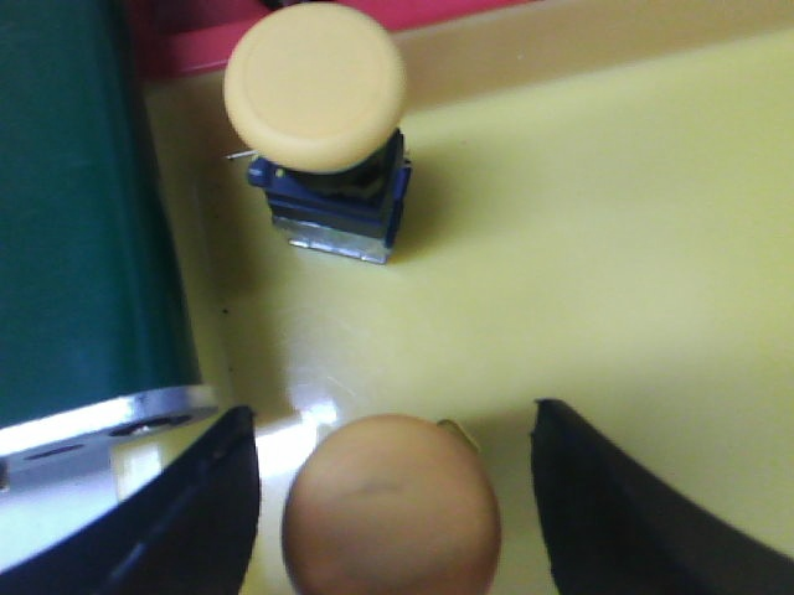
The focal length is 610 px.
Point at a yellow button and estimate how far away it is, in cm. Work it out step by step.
Location: (315, 74)
Opposite edges: (225, 87), (405, 87)
Size in the image = 405 - 225 = 180 px
True size ≈ 3.8 cm
Distance = focal length · true size / size in the image = 610 · 3.8 / 180 = 12.9 cm
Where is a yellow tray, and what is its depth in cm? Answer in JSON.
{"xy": [593, 254], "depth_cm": 20.0}
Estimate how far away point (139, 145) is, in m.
0.140
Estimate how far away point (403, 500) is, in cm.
10.7
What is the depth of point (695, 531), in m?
0.072
